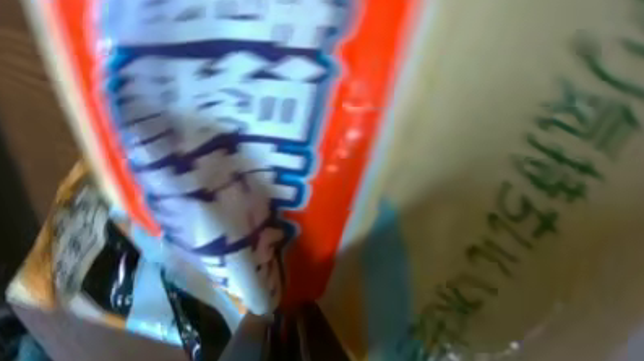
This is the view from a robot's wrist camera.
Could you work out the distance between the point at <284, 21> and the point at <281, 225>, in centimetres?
3.5 centimetres

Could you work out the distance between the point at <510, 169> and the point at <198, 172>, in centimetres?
4.9 centimetres

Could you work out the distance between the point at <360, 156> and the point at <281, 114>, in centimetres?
1.6 centimetres

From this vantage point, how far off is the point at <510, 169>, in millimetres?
86 millimetres

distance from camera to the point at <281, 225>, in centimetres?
8.8 centimetres

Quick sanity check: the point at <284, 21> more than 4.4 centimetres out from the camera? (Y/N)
Y

